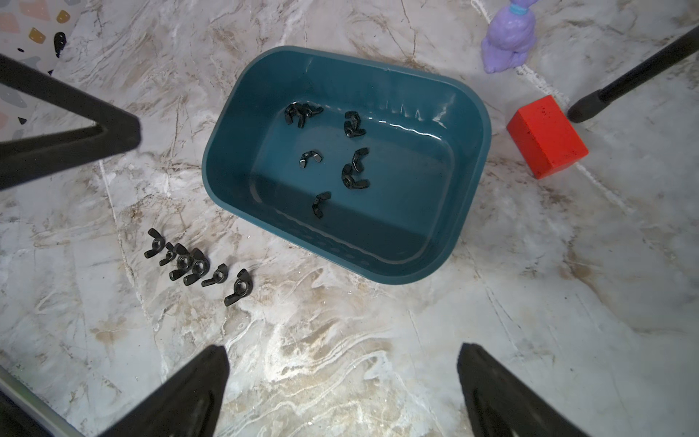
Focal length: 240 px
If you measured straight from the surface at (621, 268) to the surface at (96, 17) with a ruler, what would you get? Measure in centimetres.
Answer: 82.8 centimetres
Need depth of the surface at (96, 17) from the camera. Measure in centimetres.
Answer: 45.4 centimetres
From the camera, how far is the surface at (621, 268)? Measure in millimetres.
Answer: 199 millimetres
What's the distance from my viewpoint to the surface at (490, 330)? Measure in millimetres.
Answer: 212 millimetres
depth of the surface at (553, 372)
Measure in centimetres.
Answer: 19.7 centimetres
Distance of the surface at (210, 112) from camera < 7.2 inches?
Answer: No
